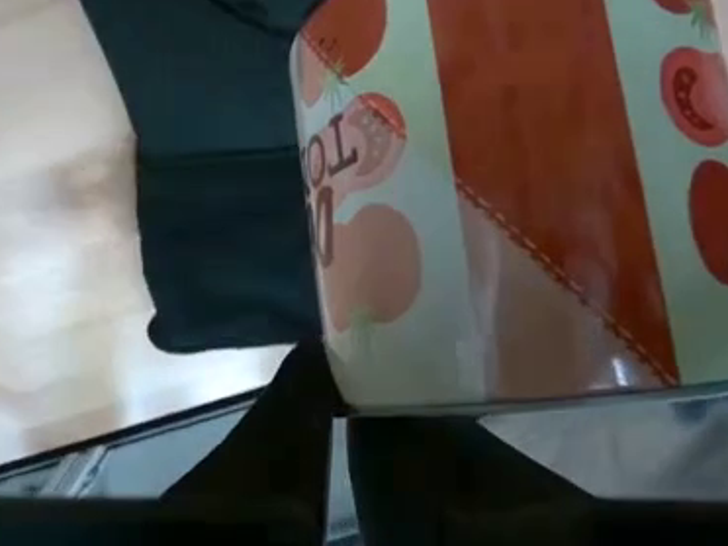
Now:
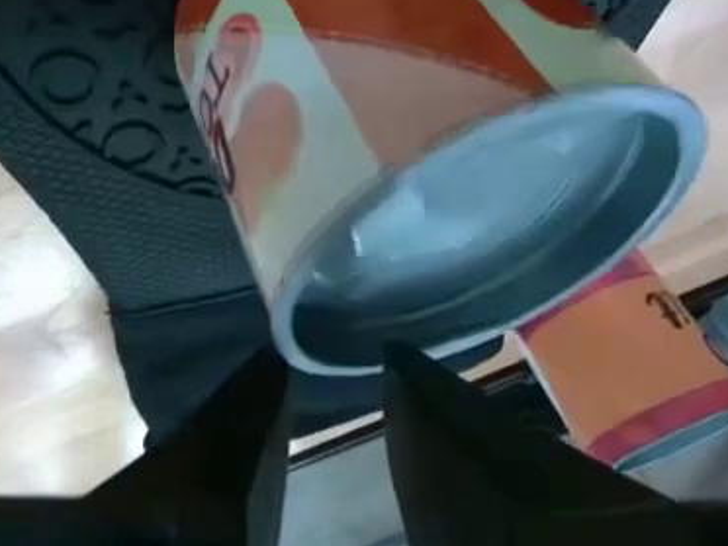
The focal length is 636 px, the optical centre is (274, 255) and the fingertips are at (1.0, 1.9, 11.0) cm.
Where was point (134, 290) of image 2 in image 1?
[166, 135]
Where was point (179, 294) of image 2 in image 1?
[211, 145]
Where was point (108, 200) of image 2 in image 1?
[158, 14]
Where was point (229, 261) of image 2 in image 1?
[268, 113]
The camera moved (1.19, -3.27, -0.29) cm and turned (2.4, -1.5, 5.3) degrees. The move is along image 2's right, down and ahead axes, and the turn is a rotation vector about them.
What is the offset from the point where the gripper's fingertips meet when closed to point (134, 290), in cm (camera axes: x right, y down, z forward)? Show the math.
In image 1: (166, 135)
Lens distortion: small
Corrected for the turn = (166, 135) rotated by (-2.4, 1.5, -5.3) degrees = (174, 172)
Shift in y = 172 - 290 = -118 px
Pixels from centre = 172 - 255 = -83 px
Depth = (focal length * move down - pixels from centre * move ahead) / shift = (636 * (-3.27) - (-83) * (-0.29)) / (-118) = (-2079.72 - 24.07) / (-118) = -2103.79 / (-118) = 17.8 cm
Right of the camera = (x - centre x) * depth / focal length = (134 - 274) * 17.8 / 636 = -3.9 cm
Down from the camera = (y - centre y) * depth / focal length = (290 - 255) * 17.8 / 636 = 1.0 cm
From the fingertips = (right, down, depth) - fingertips = (-3.9, 1.0, 17.8) - (1.0, 1.9, 11.0) = (-4.9, -0.9, 6.8) cm
Between the fingers? no
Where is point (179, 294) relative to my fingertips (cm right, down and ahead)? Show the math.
In image 1: (211, 145)
Lens distortion: small
Corrected for the turn = (211, 145) rotated by (-2.4, 1.5, -5.3) degrees = (220, 178)
Shift in y = 178 - 294 = -116 px
Pixels from centre = 178 - 255 = -77 px
Depth = (focal length * move down - pixels from centre * move ahead) / shift = (636 * (-3.27) - (-77) * (-0.29)) / (-116) = (-2079.72 - 22.33) / (-116) = -2102.05 / (-116) = 18.1 cm
Right of the camera = (x - centre x) * depth / focal length = (179 - 274) * 18.1 / 636 = -2.7 cm
Down from the camera = (y - centre y) * depth / focal length = (294 - 255) * 18.1 / 636 = 1.1 cm
From the fingertips = (right, down, depth) - fingertips = (-2.7, 1.1, 18.1) - (1.0, 1.9, 11.0) = (-3.7, -0.8, 7.1) cm
Between the fingers? no
